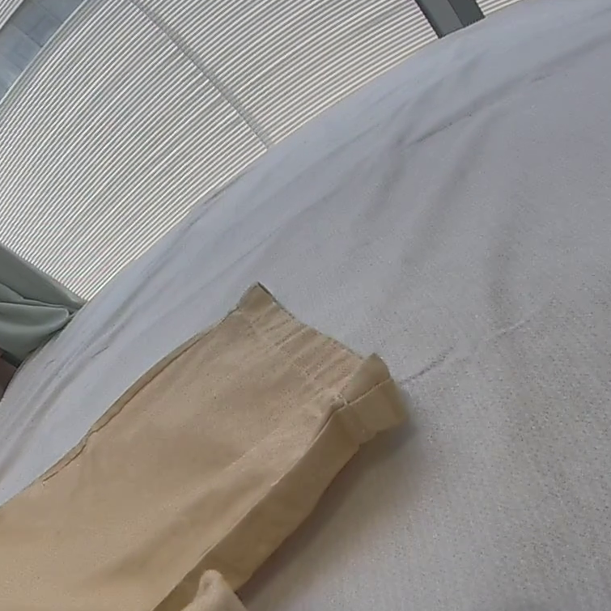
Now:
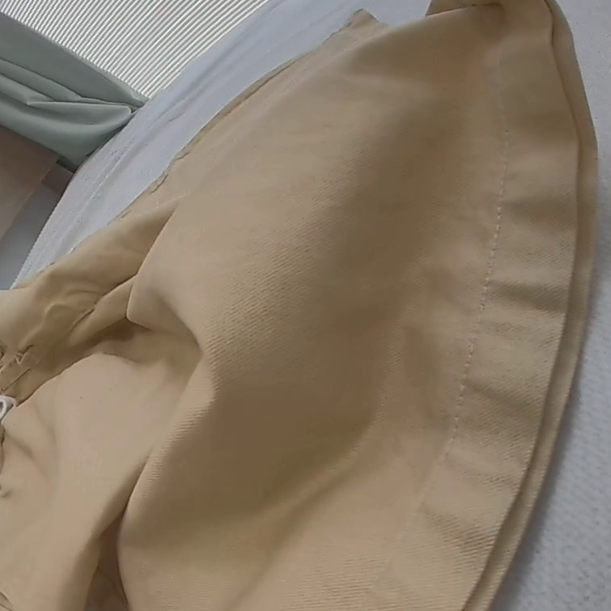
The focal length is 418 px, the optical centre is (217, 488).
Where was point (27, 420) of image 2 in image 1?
out of view
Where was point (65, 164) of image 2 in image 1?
[9, 359]
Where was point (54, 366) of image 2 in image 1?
out of view
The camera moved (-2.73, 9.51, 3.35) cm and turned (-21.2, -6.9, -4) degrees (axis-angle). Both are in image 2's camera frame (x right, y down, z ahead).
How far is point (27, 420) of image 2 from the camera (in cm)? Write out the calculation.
Same point in image 1: out of view, so can't triangulate
Estimated depth ≈ 28.0 cm
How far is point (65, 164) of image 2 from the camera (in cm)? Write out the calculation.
Same point in image 1: (9, 359)
Lens distortion: too large to triangulate
Estimated depth ≈ 107.0 cm
